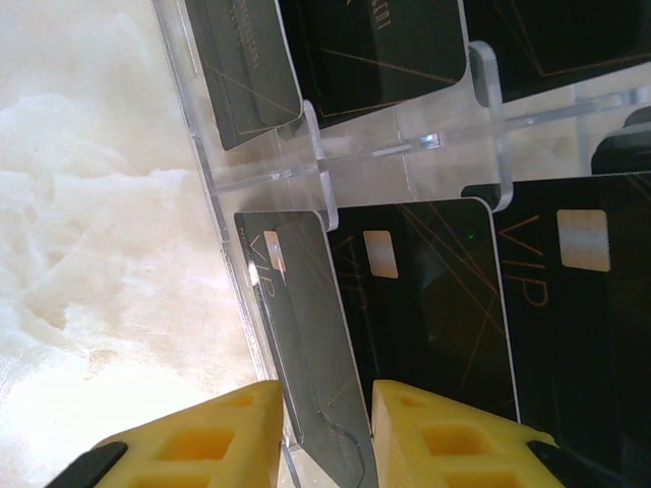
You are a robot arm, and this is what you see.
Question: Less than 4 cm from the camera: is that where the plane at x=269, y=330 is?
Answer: not found

Question: Give the pixel coordinates of any credit cards.
Answer: x=427, y=305

